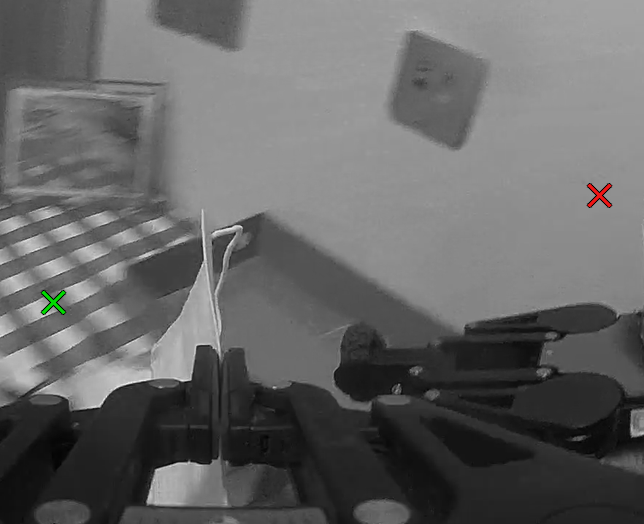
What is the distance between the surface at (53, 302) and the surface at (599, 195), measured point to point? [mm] 545
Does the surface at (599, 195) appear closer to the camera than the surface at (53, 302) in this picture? yes
